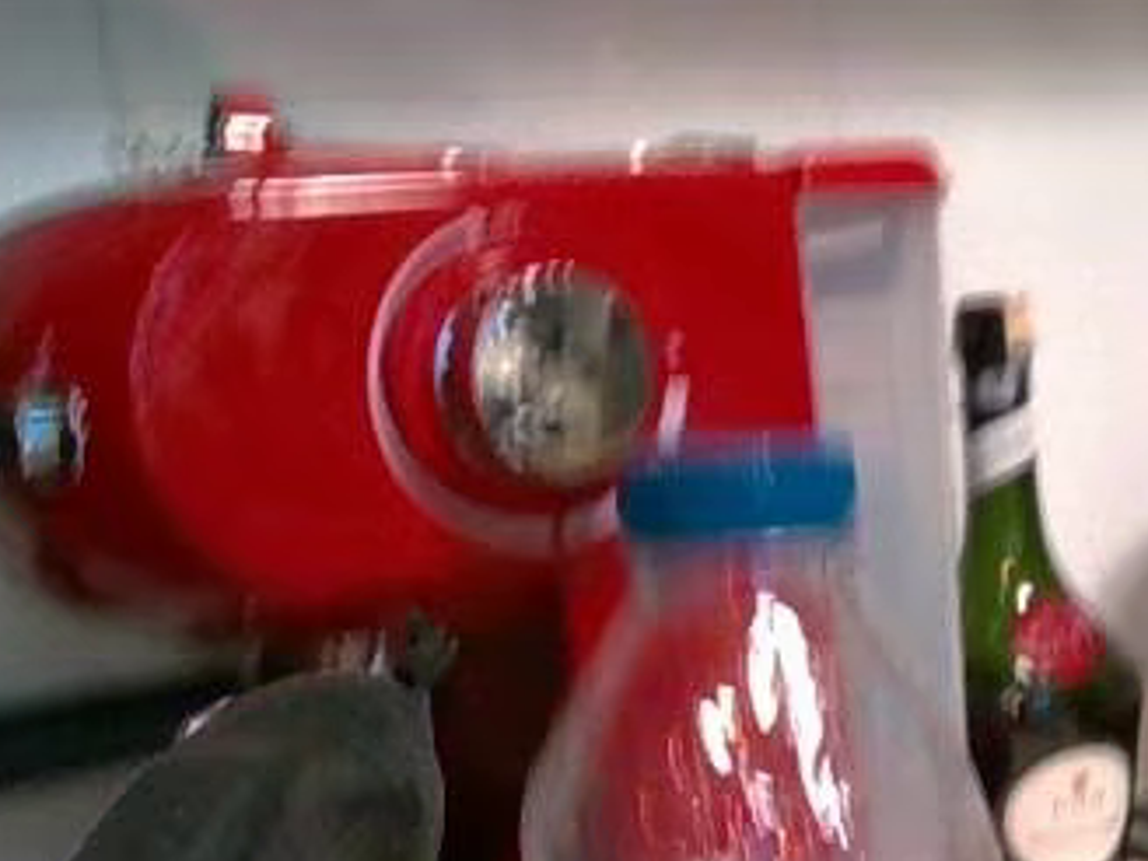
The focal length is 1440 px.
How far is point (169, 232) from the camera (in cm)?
28.9
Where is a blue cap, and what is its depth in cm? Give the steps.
Position in the image: (726, 484)
Endpoints: (617, 492), (854, 480)
Span in pixels = sqrt((854 - 617)^2 + (492 - 480)^2) = 237 px
True span ≈ 2.8 cm
Distance = focal length * true span / span in pixels = 1440 * 2.8 / 237 = 17.0 cm
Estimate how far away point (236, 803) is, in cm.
7.0
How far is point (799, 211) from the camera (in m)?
0.351
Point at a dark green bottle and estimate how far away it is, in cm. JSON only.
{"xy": [1055, 694], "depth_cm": 54.2}
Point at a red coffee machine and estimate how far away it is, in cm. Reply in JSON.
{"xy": [285, 390], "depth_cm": 29.4}
